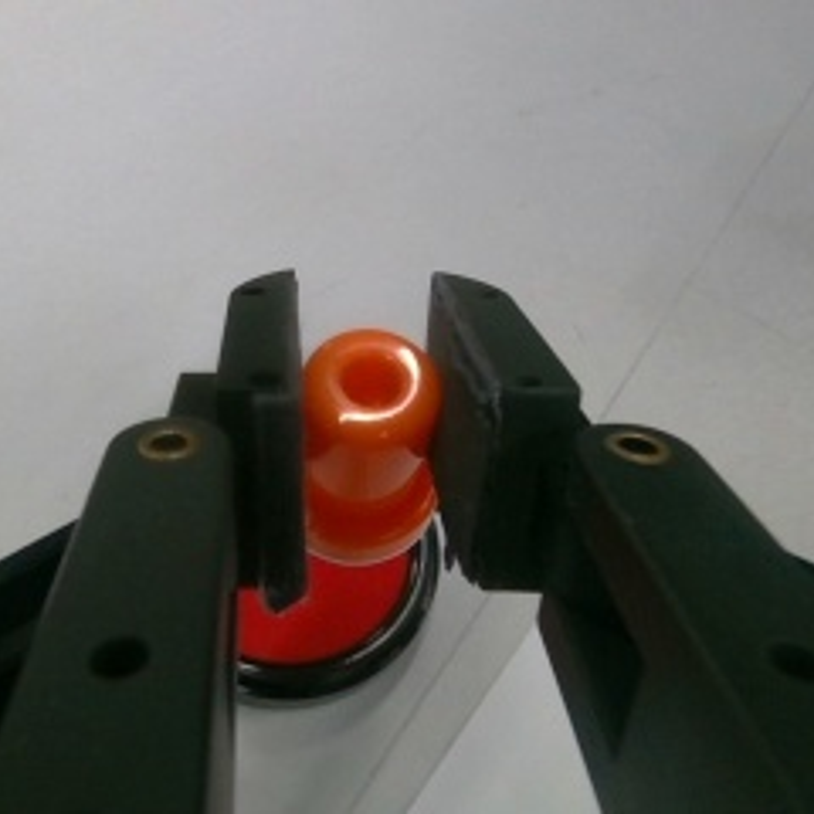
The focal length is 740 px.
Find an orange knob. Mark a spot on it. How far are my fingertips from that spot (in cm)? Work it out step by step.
Where the fingertips would meet: pixel (344, 375), depth ≈ 10.8 cm
Orange knob: pixel (367, 378), depth ≈ 10.1 cm
Forward = object depth - fingertip depth = 10.1 - 10.8 = -0.7 cm
Right of the fingertips ≈ 0.3 cm
Down from the fingertips ≈ 0.1 cm
Distance = √(forward² + right² + down²) = √((-0.7)² + 0.3² + 0.1²) = 0.8 cm
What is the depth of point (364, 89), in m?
0.29
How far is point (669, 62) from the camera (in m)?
0.32
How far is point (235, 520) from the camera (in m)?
0.08
